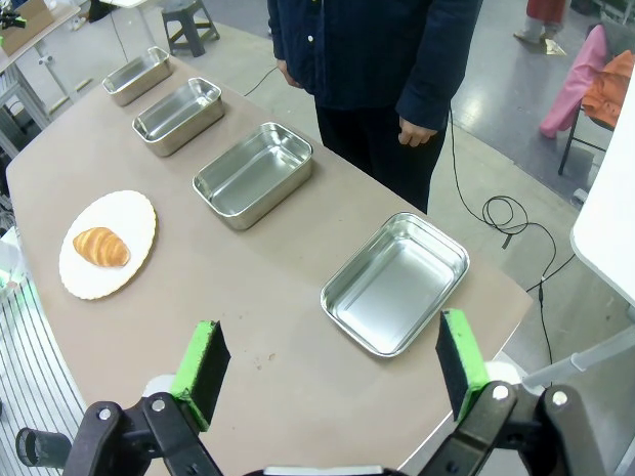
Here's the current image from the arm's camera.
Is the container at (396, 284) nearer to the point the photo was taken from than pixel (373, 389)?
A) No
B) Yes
A
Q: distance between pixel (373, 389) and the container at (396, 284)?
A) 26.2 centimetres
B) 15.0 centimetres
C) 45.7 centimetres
B
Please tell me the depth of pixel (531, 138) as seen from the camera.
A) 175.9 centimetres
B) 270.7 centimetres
A
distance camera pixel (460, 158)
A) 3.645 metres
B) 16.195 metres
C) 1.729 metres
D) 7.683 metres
C
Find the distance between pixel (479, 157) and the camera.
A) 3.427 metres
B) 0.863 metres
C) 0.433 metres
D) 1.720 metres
D
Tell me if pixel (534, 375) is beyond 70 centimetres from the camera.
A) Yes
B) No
A
